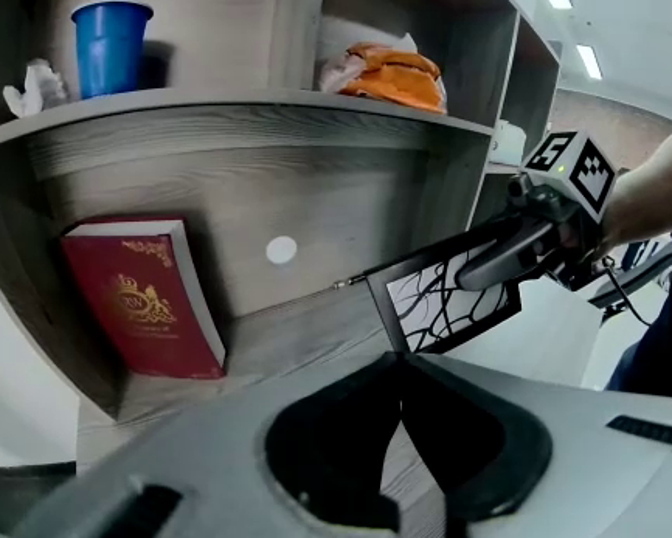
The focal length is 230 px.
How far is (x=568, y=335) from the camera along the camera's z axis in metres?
0.354

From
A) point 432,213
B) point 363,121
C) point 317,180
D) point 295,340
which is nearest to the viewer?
point 363,121

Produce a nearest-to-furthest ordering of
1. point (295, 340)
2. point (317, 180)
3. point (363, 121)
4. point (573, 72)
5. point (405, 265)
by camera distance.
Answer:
point (405, 265) → point (363, 121) → point (317, 180) → point (295, 340) → point (573, 72)

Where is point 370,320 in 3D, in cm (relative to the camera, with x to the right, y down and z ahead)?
(6.0, 9.5, 42.7)

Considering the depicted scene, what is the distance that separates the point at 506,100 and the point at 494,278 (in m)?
0.565

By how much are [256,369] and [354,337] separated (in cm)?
16.2

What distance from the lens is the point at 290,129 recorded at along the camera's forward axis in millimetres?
282

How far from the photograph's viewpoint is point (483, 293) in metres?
0.211

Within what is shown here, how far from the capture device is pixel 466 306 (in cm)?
21.3

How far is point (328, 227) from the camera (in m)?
0.415

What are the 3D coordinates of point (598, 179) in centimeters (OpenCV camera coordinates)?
(22.4, -7.4, 11.3)

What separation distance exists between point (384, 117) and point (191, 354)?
17.06 inches

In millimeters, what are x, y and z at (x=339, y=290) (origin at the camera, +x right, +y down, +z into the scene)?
(6, 45, 495)

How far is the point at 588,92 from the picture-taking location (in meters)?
2.084

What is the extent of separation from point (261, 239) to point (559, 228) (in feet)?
1.269

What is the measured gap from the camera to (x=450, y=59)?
0.290m

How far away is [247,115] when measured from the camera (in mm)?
248

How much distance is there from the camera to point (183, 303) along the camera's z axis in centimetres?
25.0

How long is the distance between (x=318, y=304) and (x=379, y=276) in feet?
0.906

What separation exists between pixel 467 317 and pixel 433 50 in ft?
1.462

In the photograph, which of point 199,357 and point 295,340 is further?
point 295,340

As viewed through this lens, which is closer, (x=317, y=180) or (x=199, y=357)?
(x=199, y=357)

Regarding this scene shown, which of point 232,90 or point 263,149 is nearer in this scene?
point 232,90
